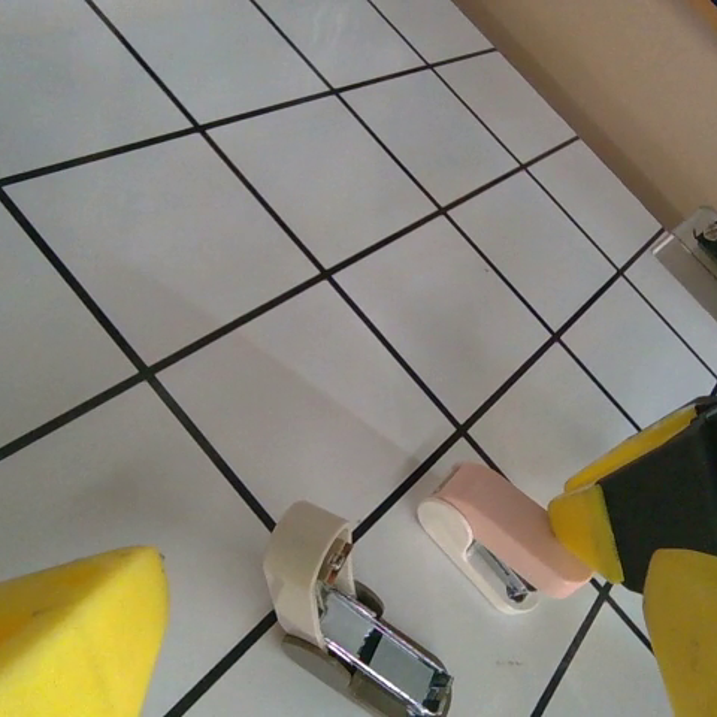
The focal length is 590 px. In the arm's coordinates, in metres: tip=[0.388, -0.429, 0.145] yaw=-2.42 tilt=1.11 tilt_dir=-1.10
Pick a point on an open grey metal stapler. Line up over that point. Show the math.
Open grey metal stapler: pixel (365, 646)
Spot straight below the gripper: (221, 665)
Gap right in the image ≈ 0.042 m
Gap up in the image ≈ 0.007 m
Image right, in the arm's axes = (cos(yaw), sin(yaw)) = (cos(-2.42), sin(-2.42)) = (-0.751, -0.661)
Image up, in the arm's axes = (-sin(yaw), cos(yaw)) = (0.661, -0.751)
Move = gap right × image right + gap up × image up = 0.042 × (-0.751, -0.661) + 0.007 × (0.661, -0.751) = (-0.027, -0.033) m
Goal = tip + move = (0.388, -0.429) + (-0.027, -0.033) = (0.361, -0.462) m
Length of the move = √((-0.027)² + (-0.033)²) = 0.043 m
Lined up before moving (within 0.02 m)? 0.043 ≥ 0.02, so no
